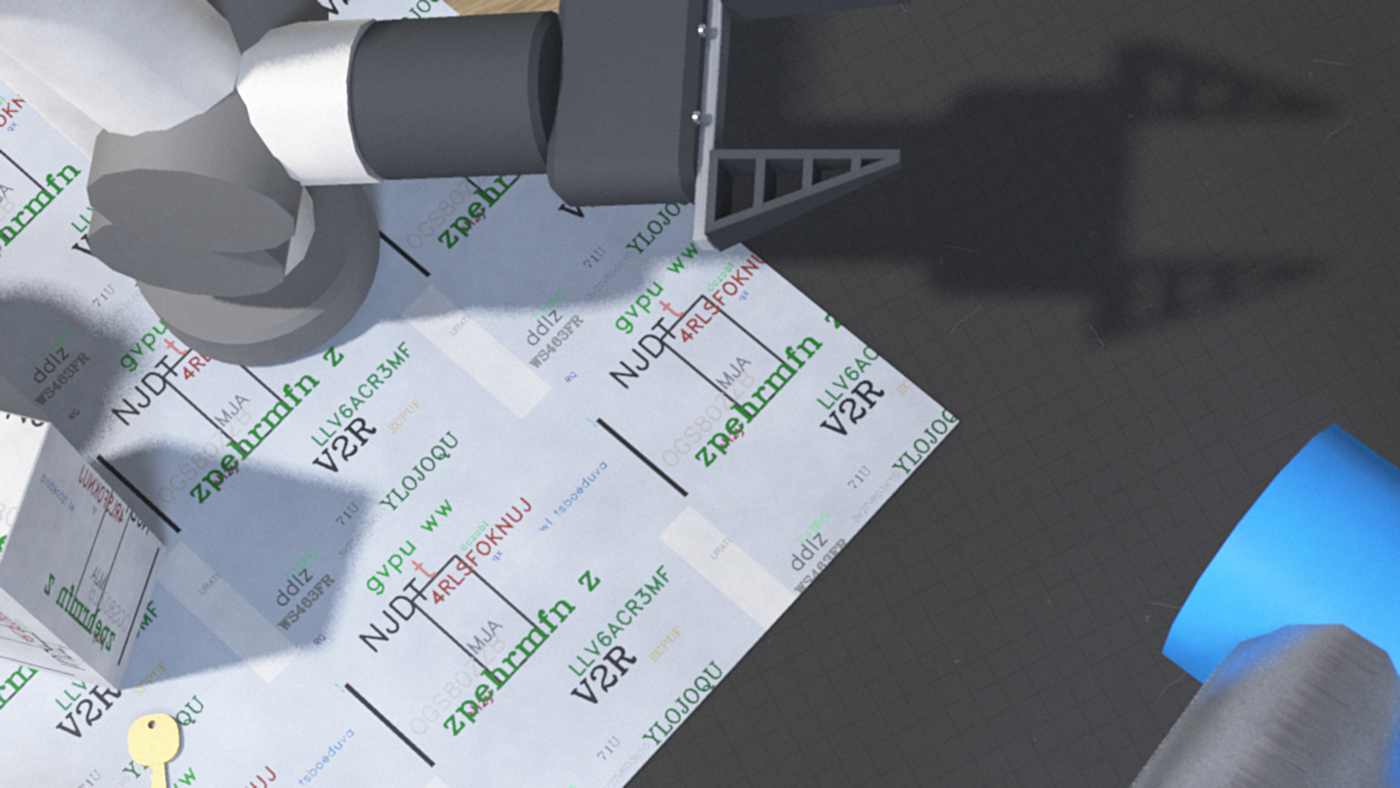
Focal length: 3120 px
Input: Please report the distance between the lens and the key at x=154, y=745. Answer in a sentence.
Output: The distance from the camera to the key at x=154, y=745 comes out to 1.31 meters.
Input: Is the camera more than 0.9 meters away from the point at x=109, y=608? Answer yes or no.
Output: yes
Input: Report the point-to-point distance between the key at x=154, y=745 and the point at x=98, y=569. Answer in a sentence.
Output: The key at x=154, y=745 and the point at x=98, y=569 sit about 0.09 meters from each other.
